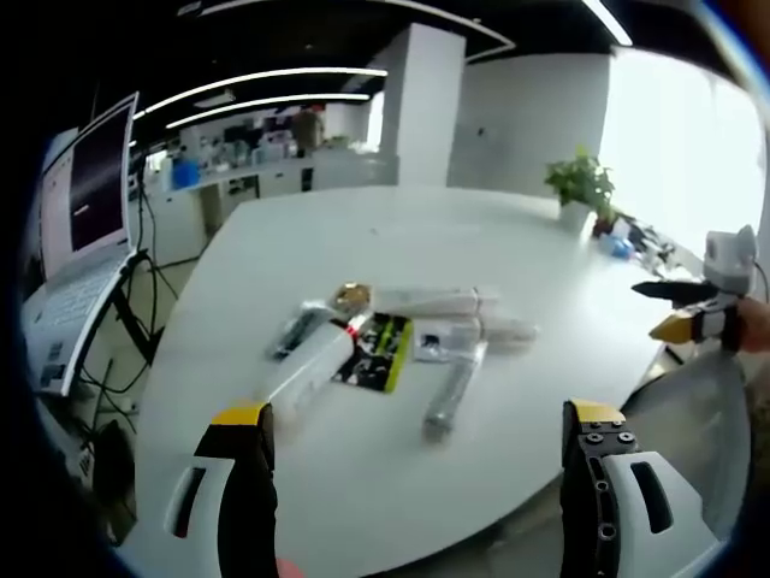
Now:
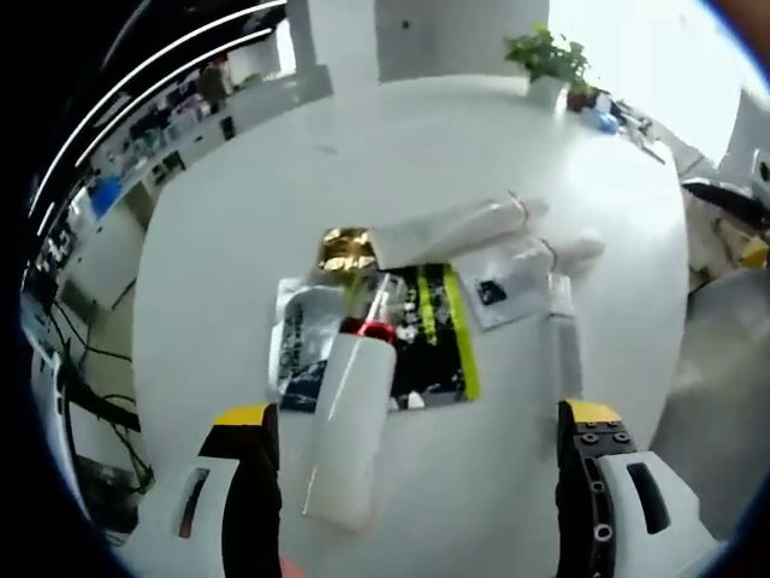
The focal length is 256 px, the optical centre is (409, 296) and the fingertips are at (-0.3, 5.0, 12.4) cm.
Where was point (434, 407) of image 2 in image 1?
[362, 387]
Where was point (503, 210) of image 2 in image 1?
[463, 297]
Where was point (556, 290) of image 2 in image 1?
[474, 348]
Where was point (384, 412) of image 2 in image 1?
[329, 376]
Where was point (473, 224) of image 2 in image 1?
[440, 302]
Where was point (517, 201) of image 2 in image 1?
[476, 293]
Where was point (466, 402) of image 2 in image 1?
[382, 393]
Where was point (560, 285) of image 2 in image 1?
[478, 346]
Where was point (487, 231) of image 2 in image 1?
[448, 309]
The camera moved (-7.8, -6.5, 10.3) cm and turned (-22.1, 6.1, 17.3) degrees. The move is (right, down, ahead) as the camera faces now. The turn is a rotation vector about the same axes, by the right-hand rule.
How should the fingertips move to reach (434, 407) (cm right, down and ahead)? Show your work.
Same point in image 1: (362, 387)
Lens distortion: small
With the camera's turn undone = (362, 387) rotated by (22.1, -6.1, -17.3) degrees = (351, 300)
Disparity in y = 300 - 407 = -107 px
Pixels from centre = 300 - 296 = 4 px
Depth = (focal length · move down - pixels from centre · move ahead) / disparity = (256 · (-6.5) - 4 · 10.3) / (-107) = (-1664 - 41.2) / (-107) = -1705.2 / (-107) = 15.9 cm
Right of the camera ≈ 1.7 cm
Down from the camera ≈ 7.4 cm
Offset = (right, down, depth) - fingertips = (1.7, 7.4, 15.9) - (-0.3, 5.0, 12.4) = (2.0, 2.4, 3.5) cm
Between the fingers? no
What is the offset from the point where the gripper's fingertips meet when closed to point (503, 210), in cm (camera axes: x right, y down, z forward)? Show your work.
Same point in image 1: (463, 297)
Lens distortion: too large to triangulate
Estimated depth ≈ 22.9 cm
Right of the camera ≈ 9.3 cm
Down from the camera ≈ -8.5 cm
Offset = (right, down, depth) - fingertips = (9.3, -8.5, 22.9) - (-0.3, 5.0, 12.4) = (9.6, -13.5, 10.5) cm
Between the fingers? no
